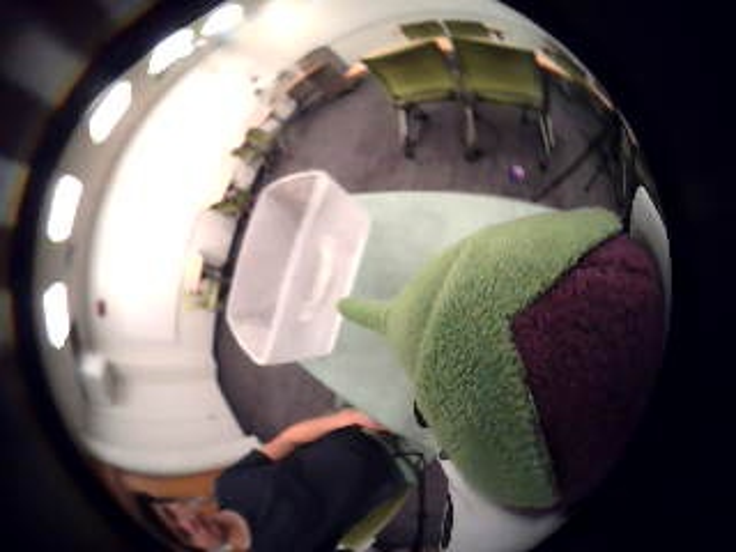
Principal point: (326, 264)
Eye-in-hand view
Need the closer of point (403,123) and point (373,146) to the camera. point (403,123)
which one closer to camera, point (261,224) or point (378,348)? point (378,348)
From where this photo was taken, how far away is point (422,215) (cm)? 30.4
